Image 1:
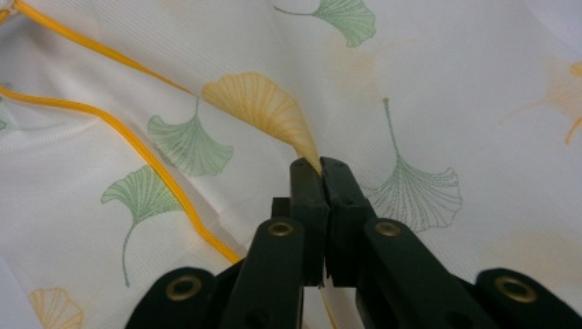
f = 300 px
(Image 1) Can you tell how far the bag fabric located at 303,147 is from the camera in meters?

0.144 m

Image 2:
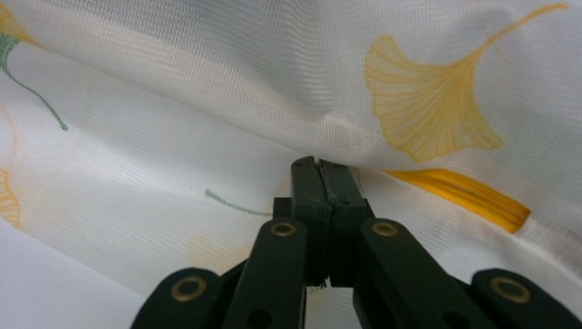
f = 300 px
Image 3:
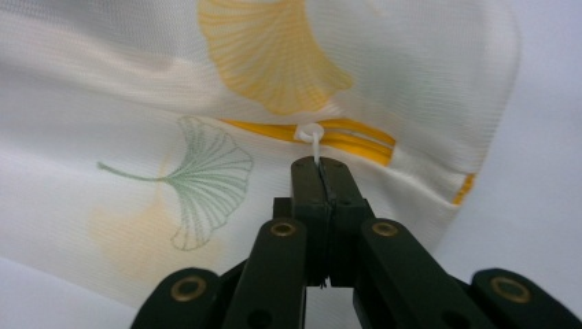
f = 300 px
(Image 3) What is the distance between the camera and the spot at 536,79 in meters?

0.126 m

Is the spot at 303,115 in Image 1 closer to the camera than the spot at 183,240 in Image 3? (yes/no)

no

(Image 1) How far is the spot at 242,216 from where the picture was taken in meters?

0.158 m

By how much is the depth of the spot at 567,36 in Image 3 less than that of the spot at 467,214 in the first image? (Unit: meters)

0.029 m

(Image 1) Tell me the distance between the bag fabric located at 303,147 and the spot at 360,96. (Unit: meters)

0.056 m

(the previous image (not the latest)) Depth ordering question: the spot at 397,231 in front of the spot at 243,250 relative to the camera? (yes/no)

yes

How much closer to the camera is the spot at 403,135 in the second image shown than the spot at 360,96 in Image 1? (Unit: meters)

0.083 m

